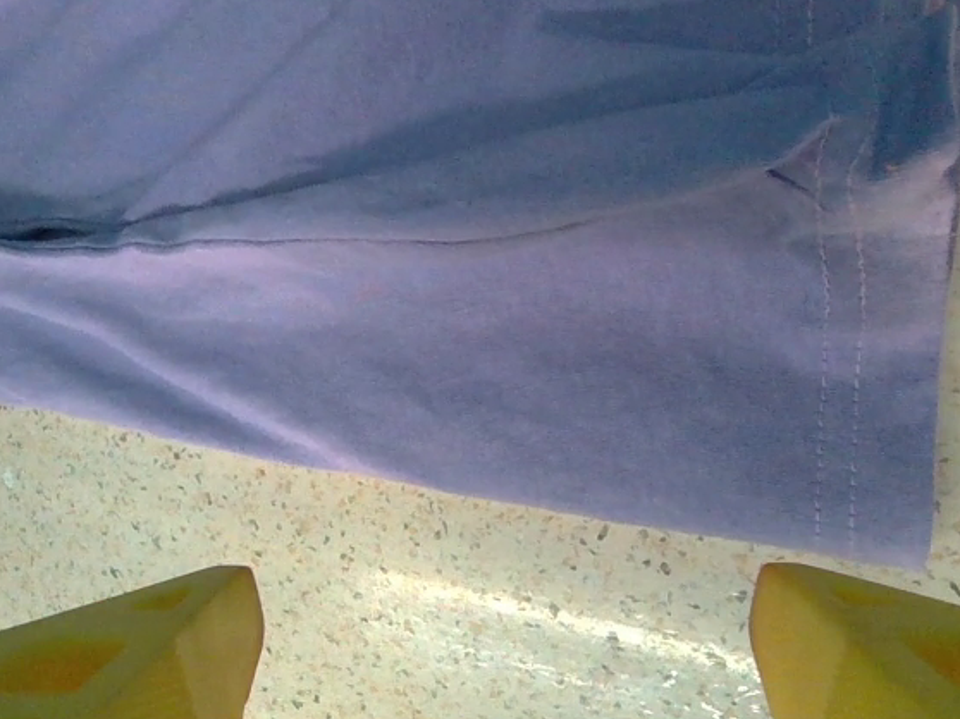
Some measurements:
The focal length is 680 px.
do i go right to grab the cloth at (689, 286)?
Yes

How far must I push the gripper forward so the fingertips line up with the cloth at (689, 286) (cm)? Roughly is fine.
8 cm

